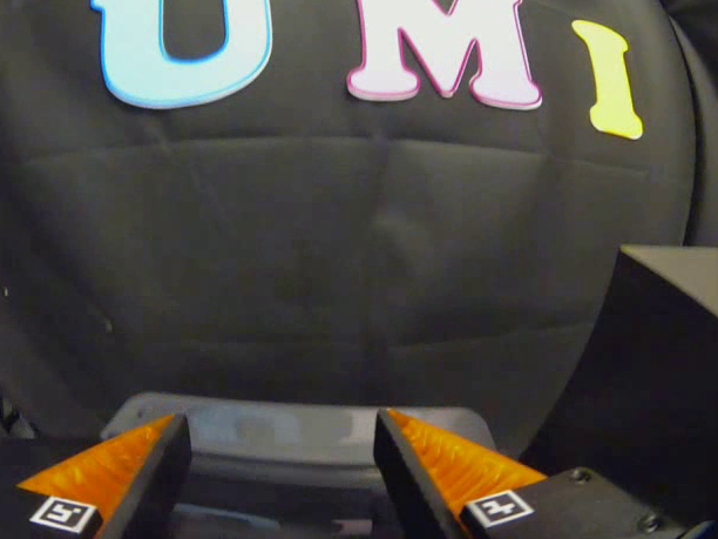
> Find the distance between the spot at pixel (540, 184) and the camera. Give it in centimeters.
The depth is 63.4 centimeters.
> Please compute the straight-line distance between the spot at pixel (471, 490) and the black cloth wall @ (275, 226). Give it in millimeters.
The distance is about 531 millimeters.
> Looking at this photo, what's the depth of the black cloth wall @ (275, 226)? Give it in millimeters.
574 millimeters.
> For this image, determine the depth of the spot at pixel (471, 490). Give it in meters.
The spot at pixel (471, 490) sits about 0.090 meters away.
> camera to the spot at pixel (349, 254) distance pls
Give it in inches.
I'd estimate 24.2 inches.
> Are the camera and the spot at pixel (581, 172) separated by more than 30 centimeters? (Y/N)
Y
